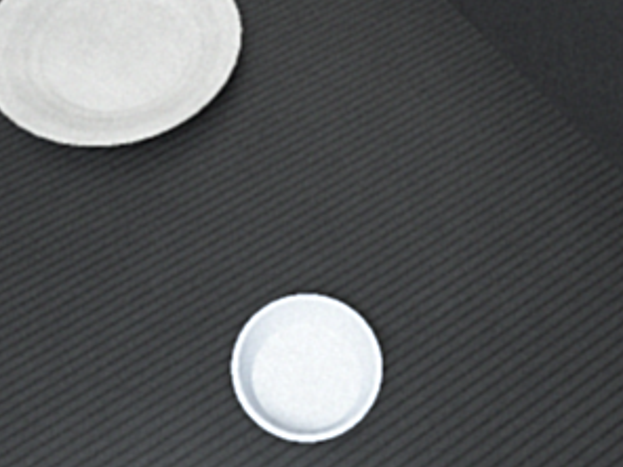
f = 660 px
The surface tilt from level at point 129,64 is 0°.
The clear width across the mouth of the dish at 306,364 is 9.3 centimeters.
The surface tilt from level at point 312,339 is 0°.
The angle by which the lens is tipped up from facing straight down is 26°.
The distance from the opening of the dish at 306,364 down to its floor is 2.8 centimeters.
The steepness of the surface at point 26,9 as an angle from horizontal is 23°.
